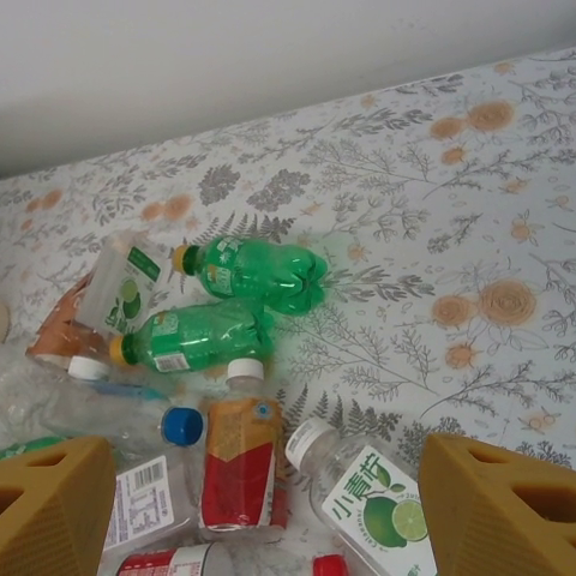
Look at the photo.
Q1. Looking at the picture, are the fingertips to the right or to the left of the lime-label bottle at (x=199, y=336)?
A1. right

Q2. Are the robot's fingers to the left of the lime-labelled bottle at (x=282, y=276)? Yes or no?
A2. yes

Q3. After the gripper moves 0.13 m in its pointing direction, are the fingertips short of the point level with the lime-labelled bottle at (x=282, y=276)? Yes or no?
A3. yes

